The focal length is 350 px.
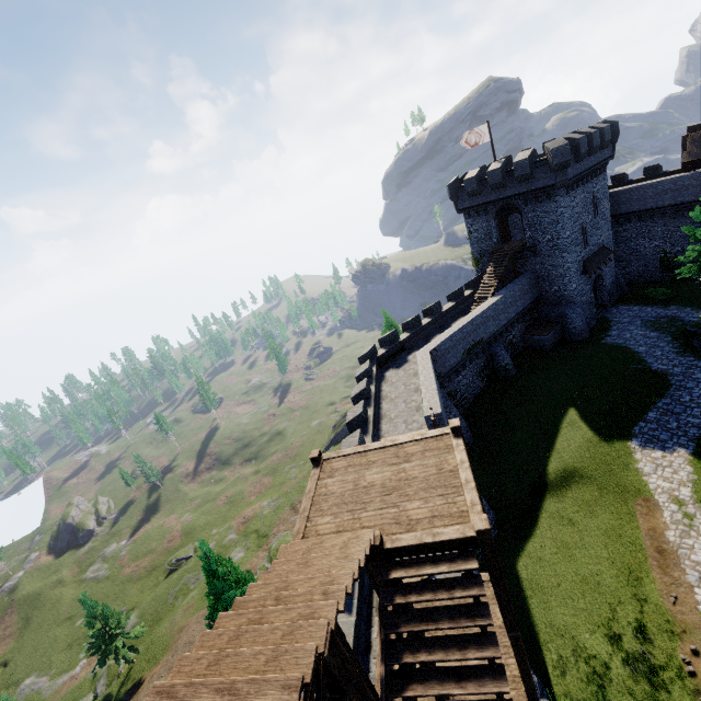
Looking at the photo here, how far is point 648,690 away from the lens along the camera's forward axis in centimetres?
1262

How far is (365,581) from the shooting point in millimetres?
12688

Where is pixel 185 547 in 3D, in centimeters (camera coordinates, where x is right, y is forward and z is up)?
(-2720, 5784, -3245)

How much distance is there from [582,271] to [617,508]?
22783 millimetres

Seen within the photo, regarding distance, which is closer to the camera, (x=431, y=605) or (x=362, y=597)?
(x=431, y=605)

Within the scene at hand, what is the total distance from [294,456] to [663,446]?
197 ft

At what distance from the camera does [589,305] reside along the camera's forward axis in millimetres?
34688

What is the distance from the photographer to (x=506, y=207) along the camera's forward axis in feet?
113

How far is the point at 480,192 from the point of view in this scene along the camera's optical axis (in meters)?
34.0

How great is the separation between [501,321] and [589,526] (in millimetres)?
17564

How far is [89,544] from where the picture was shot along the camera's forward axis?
224ft

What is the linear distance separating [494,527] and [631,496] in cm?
732

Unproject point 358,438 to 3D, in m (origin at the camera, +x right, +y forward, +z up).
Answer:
(0.42, 17.83, -4.48)

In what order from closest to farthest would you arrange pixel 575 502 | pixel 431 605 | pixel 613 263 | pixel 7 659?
pixel 431 605, pixel 575 502, pixel 613 263, pixel 7 659

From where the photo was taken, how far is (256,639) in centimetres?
423

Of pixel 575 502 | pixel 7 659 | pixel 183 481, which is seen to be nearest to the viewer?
pixel 575 502

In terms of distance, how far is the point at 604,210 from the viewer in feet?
114

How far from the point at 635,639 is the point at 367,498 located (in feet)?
46.8

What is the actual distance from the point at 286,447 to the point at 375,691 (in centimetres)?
6763

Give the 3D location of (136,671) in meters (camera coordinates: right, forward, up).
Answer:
(-22.32, 36.53, -33.51)

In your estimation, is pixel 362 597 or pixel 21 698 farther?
pixel 21 698

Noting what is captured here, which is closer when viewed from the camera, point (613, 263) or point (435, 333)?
point (435, 333)

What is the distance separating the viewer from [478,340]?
29.8 m
